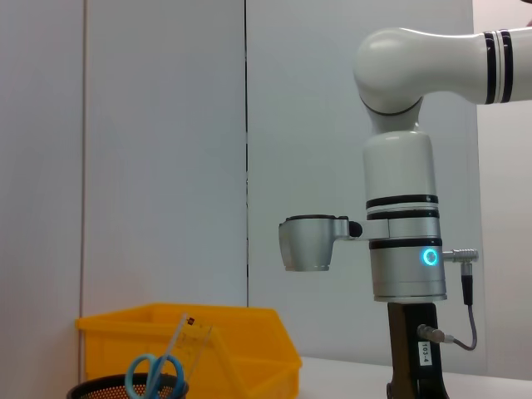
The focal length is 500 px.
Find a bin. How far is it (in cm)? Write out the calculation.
Pixel: (242, 350)
Edge pixels: (85, 348), (297, 354)
Span in pixels = √((297 - 85)² + (354 - 348)²) = 212 px
Physical span ≈ 24.0 cm
Distance = focal length · physical span / span in pixels = 500 · 24.0 / 212 = 56.6 cm
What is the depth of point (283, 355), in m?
0.600
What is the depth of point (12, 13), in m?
0.508
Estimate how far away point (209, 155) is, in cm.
83.4
